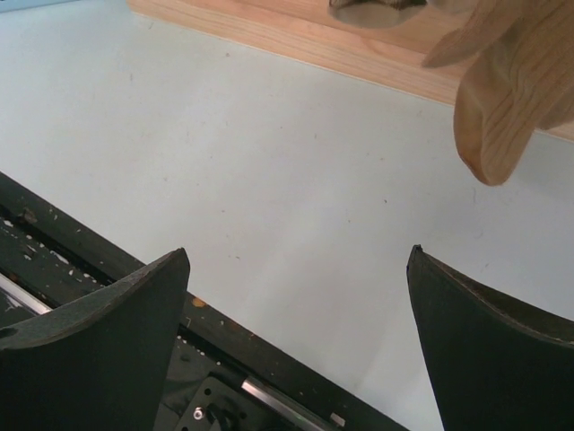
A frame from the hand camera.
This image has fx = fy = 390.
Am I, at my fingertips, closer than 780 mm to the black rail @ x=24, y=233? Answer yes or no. yes
